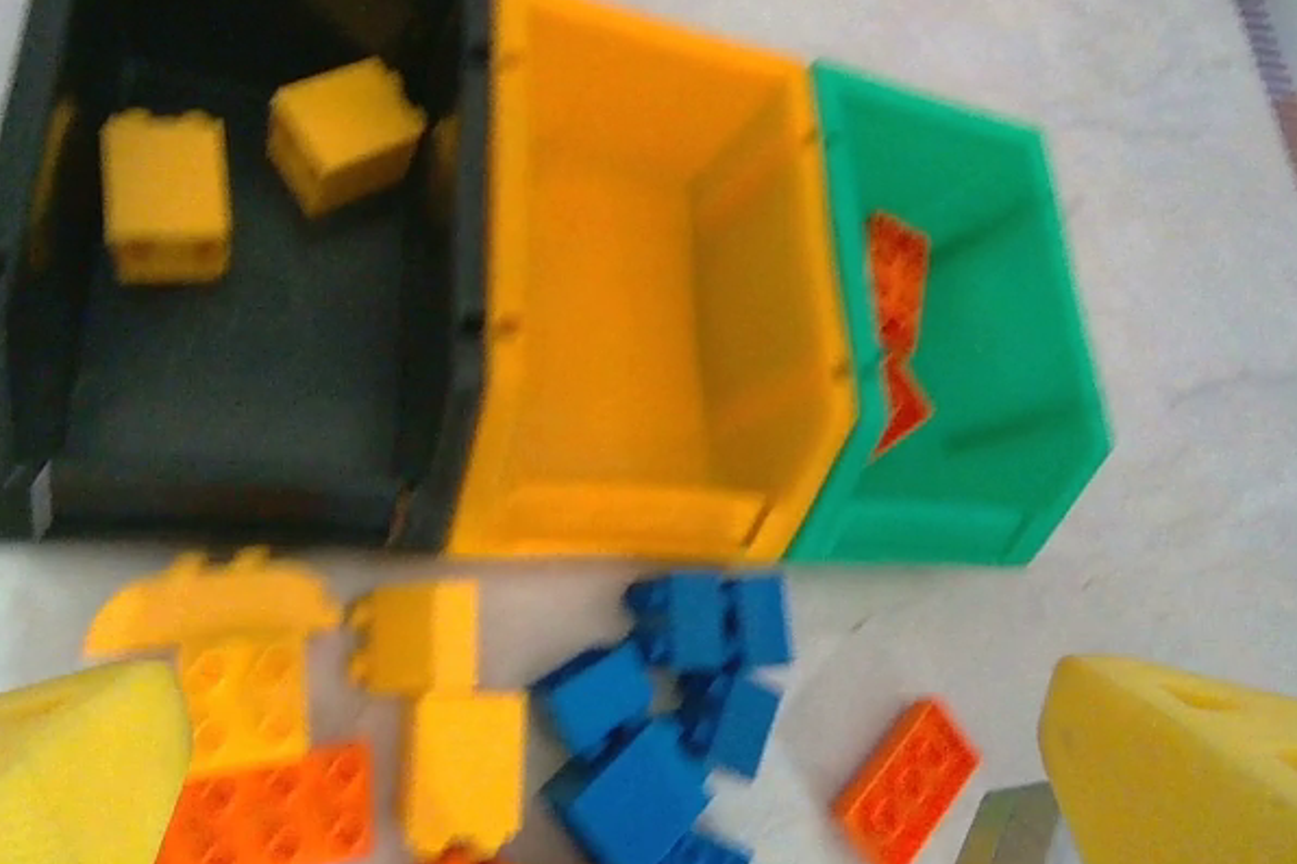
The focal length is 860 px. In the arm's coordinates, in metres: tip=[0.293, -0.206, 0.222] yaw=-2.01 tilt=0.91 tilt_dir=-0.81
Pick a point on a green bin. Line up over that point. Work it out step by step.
Green bin: at (991, 358)
Going straight down, the gripper lands at: (334, 712)
Error right in the picture ≈ 0.250 m
Error up in the picture ≈ 0.140 m
Picture right, in the arm's axes = (cos(yaw), sin(yaw)) = (cos(-2.01), sin(-2.01)) = (-0.425, -0.905)
Picture up, in the arm's axes = (-sin(yaw), cos(yaw)) = (0.905, -0.425)
Move = error right × picture right + error up × picture up = 0.250 × (-0.425, -0.905) + 0.140 × (0.905, -0.425) = (0.020, -0.286) m
Target = tip + move = (0.293, -0.206) + (0.020, -0.286) = (0.313, -0.492) m
Length of the move = √(0.020² + (-0.286)²) = 0.287 m
Lined up already (within 0.02 m)? 0.287 ≥ 0.02, so no
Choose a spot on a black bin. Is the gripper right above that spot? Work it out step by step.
Black bin: at (249, 379)
Going straight down, the gripper lands at: (334, 712)
Error right in the picture ≈ -0.038 m
Error up in the picture ≈ 0.102 m
Picture right, in the arm's axes = (cos(yaw), sin(yaw)) = (cos(-2.01), sin(-2.01)) = (-0.425, -0.905)
Picture up, in the arm's axes = (-sin(yaw), cos(yaw)) = (0.905, -0.425)
Move = error right × picture right + error up × picture up = -0.038 × (-0.425, -0.905) + 0.102 × (0.905, -0.425) = (0.108, -0.009) m
Target = tip + move = (0.293, -0.206) + (0.108, -0.009) = (0.401, -0.215) m
Length of the move = √(0.108² + (-0.009)²) = 0.108 m
Lined up (within 0.02 m)? 0.108 ≥ 0.02, so no
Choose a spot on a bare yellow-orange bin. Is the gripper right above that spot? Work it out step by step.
Bare yellow-orange bin: at (619, 314)
Going straight down, the gripper lands at: (334, 712)
Error right in the picture ≈ 0.093 m
Error up in the picture ≈ 0.148 m
Picture right, in the arm's axes = (cos(yaw), sin(yaw)) = (cos(-2.01), sin(-2.01)) = (-0.425, -0.905)
Picture up, in the arm's axes = (-sin(yaw), cos(yaw)) = (0.905, -0.425)
Move = error right × picture right + error up × picture up = 0.093 × (-0.425, -0.905) + 0.148 × (0.905, -0.425) = (0.094, -0.147) m
Target = tip + move = (0.293, -0.206) + (0.094, -0.147) = (0.387, -0.353) m
Length of the move = √(0.094² + (-0.147)²) = 0.174 m
Lined up (within 0.02 m)? 0.174 ≥ 0.02, so no
